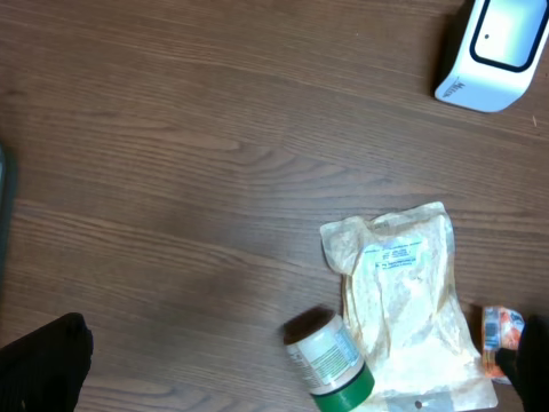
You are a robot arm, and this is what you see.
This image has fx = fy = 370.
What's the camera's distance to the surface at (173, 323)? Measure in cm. It's roughly 41.7 cm from the lens.
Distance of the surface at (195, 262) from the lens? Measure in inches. Somewhere near 16.7 in.
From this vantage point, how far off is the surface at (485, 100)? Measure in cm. Roughly 43.1 cm from the viewpoint.
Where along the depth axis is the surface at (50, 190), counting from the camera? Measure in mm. I'd estimate 424 mm.
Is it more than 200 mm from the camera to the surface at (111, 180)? Yes.
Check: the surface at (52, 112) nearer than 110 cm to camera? Yes.
